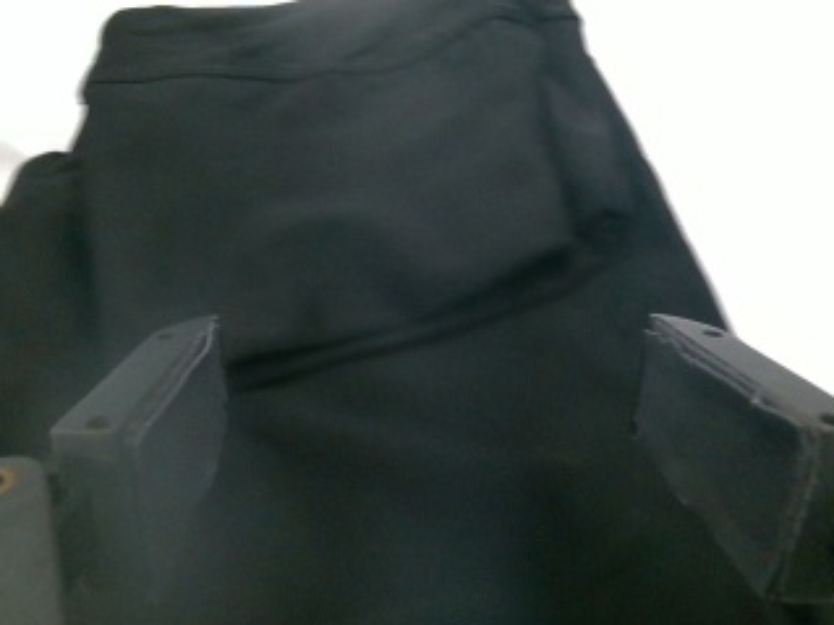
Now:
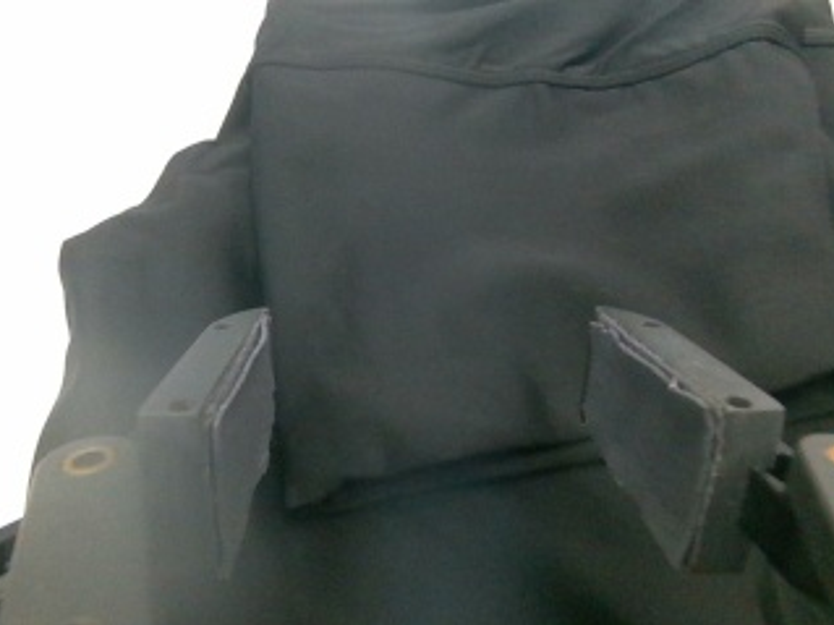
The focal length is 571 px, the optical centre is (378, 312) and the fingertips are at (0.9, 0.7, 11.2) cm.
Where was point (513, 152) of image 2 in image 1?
[312, 127]
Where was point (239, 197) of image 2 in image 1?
[76, 192]
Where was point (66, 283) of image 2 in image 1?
out of view
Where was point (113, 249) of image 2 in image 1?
out of view
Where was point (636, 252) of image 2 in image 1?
[410, 192]
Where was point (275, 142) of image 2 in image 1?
[106, 145]
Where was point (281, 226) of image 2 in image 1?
[112, 207]
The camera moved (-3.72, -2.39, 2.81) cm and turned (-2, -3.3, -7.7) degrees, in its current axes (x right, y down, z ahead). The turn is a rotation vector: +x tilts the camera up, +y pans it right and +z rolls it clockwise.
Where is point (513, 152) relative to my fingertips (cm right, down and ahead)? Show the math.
Match in image 1: (312, 127)
Lens distortion: small
Corrected for the turn = (312, 127) rotated by (2, 3.3, 7.7) degrees = (371, 100)
Disparity in x = 371 - 513 = -142 px
Pixels from centre = 371 - 378 = -7 px
Depth = (focal length * move right - pixels from centre * move ahead) / disparity = (571 * (-3.72) - (-7) * 2.81) / (-142) = (-2124.12 - (-19.67)) / (-142) = -2104.45 / (-142) = 14.8 cm
Right of the camera = (x - centre x) * depth / focal length = (513 - 378) * 14.8 / 571 = 3.5 cm
Down from the camera = (y - centre y) * depth / focal length = (152 - 312) * 14.8 / 571 = -4.1 cm
Offset = (right, down, depth) - fingertips = (3.5, -4.1, 14.8) - (0.9, 0.7, 11.2) = (2.6, -4.8, 3.6) cm
Between the fingers? no
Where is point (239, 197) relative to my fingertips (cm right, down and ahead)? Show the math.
Match in image 1: (76, 192)
Lens distortion: small
Corrected for the turn = (76, 192) rotated by (2, 3.3, 7.7) degrees = (134, 138)
Disparity in x = 134 - 239 = -105 px
Pixels from centre = 134 - 378 = -244 px
Depth = (focal length * move right - pixels from centre * move ahead) / disparity = (571 * (-3.72) - (-244) * 2.81) / (-105) = (-2124.12 - (-685.64)) / (-105) = -1438.48 / (-105) = 13.7 cm
Right of the camera = (x - centre x) * depth / focal length = (239 - 378) * 13.7 / 571 = -3.3 cm
Down from the camera = (y - centre y) * depth / focal length = (197 - 312) * 13.7 / 571 = -2.8 cm
Offset = (right, down, depth) - fingertips = (-3.3, -2.8, 13.7) - (0.9, 0.7, 11.2) = (-4.2, -3.5, 2.5) cm
Between the fingers? no
